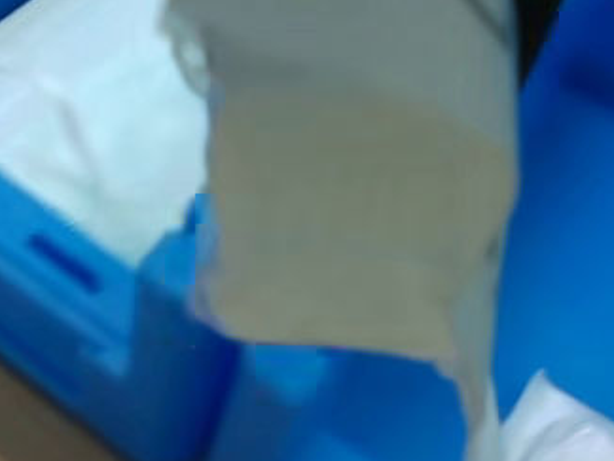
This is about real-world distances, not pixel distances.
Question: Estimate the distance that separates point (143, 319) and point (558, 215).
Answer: Somewhere around 0.184 m.

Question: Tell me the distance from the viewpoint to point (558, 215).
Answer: Somewhere near 0.375 m.

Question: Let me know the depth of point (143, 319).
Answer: Looks like 0.231 m.

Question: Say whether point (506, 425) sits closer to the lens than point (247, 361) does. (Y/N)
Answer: N.

